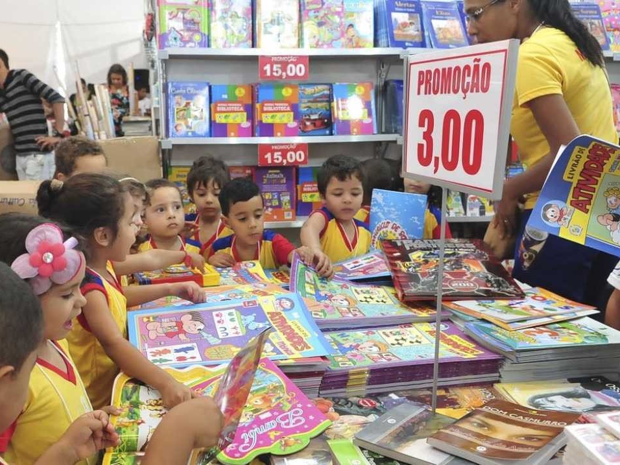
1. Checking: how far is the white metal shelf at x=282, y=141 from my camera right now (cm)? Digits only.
346.3
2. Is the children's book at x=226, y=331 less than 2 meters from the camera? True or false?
True
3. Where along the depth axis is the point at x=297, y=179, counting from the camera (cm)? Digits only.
366.0
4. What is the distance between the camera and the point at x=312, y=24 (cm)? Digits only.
346.6
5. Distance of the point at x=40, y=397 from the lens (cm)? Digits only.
126.7
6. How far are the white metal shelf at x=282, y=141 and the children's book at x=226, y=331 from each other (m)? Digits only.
2.014
